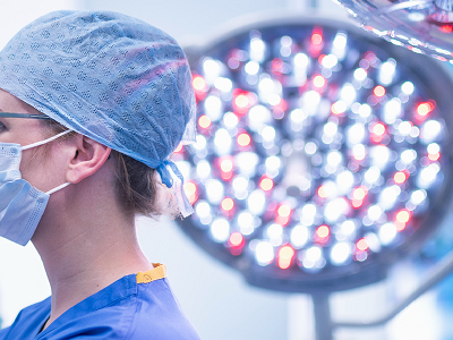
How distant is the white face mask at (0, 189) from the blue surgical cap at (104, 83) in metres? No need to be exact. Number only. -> 0.17
